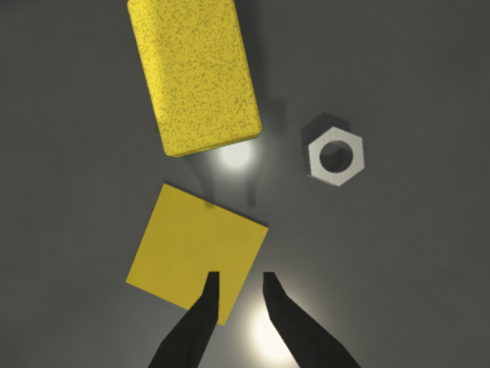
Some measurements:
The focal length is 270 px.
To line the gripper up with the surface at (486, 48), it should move 18.5 centimeters right and 15.7 centimeters up.
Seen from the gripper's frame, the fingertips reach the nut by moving 8.5 centimeters right, 7.7 centimeters up and 5.6 centimeters forward.
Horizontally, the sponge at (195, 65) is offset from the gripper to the left.
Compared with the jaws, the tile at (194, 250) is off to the left.
